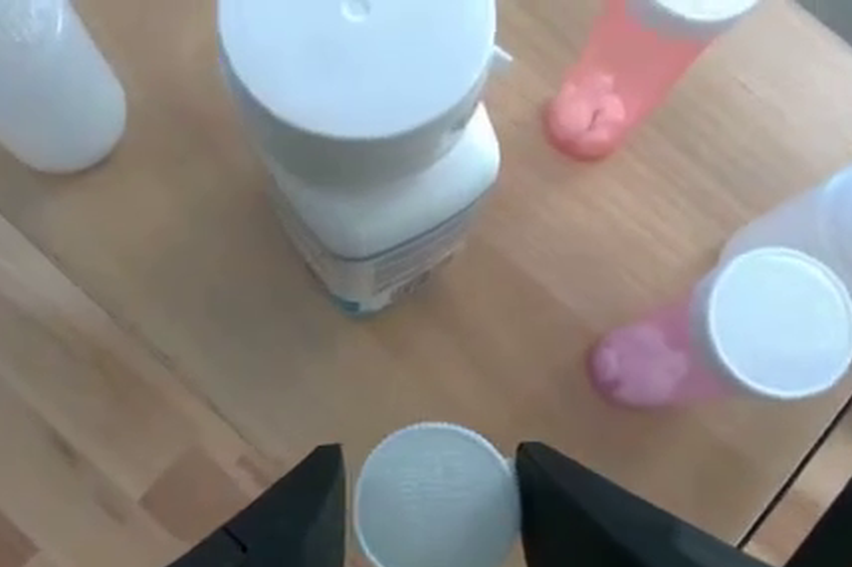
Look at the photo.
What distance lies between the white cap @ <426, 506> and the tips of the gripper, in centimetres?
Around 0.8 cm to the white cap @ <426, 506>.
